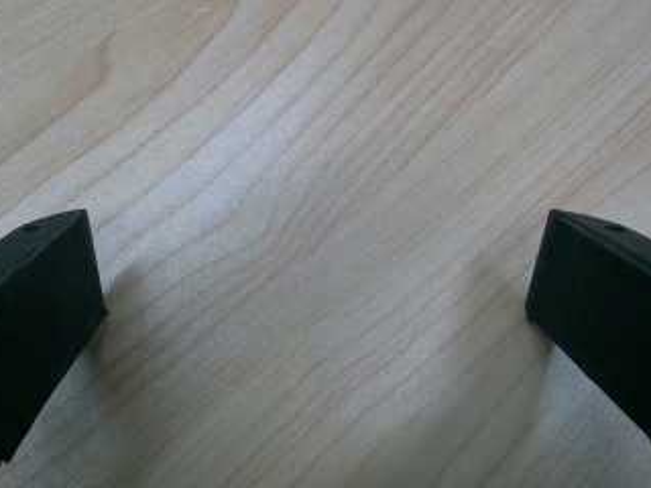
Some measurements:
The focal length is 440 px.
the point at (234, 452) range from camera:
3.5 in
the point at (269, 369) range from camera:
3.7 in
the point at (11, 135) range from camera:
4.3 in
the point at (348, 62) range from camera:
5.0 in
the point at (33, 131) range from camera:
4.4 in
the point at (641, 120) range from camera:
5.0 in
